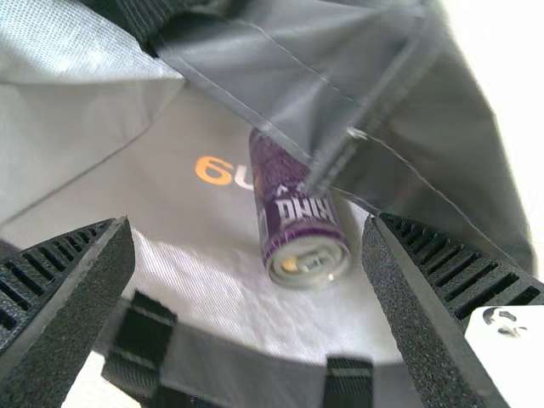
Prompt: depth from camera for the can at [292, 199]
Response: About 23.8 cm.

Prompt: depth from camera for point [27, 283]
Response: About 7.7 cm.

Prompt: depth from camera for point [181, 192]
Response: About 27.0 cm.

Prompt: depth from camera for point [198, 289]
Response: About 19.5 cm.

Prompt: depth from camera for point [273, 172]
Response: About 26.7 cm.

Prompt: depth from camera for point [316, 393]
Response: About 18.5 cm.

